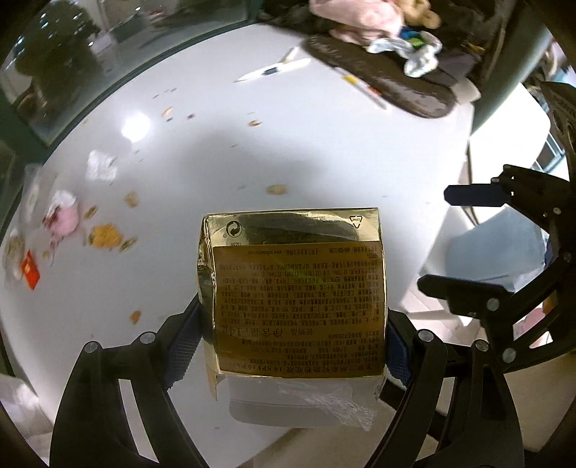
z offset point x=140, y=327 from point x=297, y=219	0.123m.
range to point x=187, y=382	0.197m.
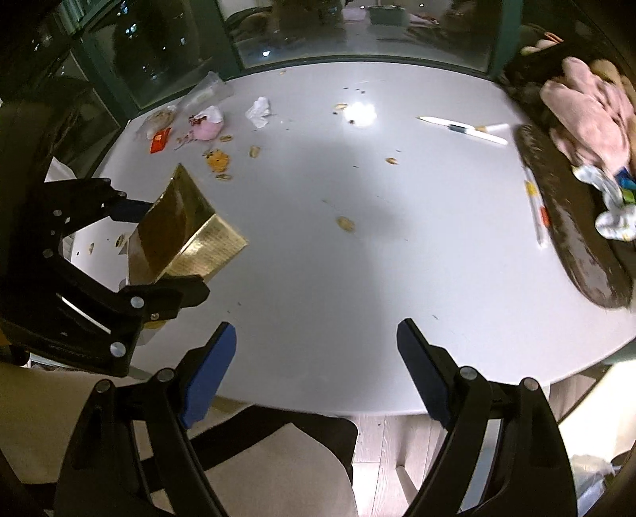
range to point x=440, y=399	0.066m.
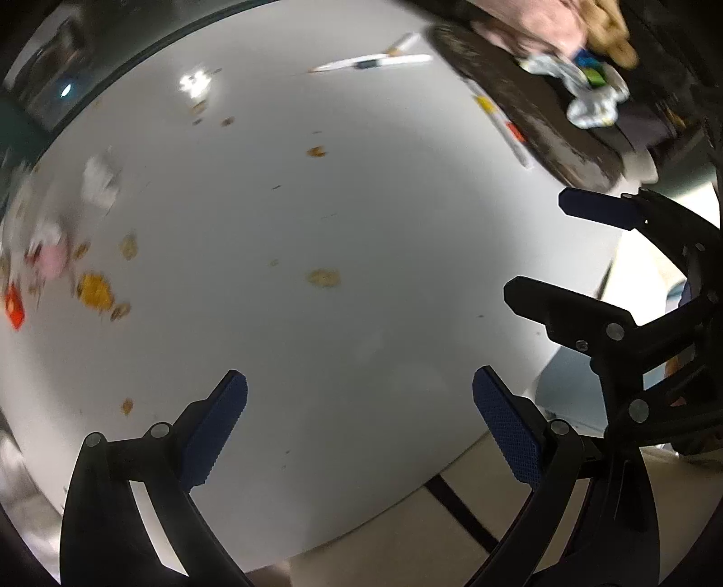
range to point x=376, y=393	0.224m.
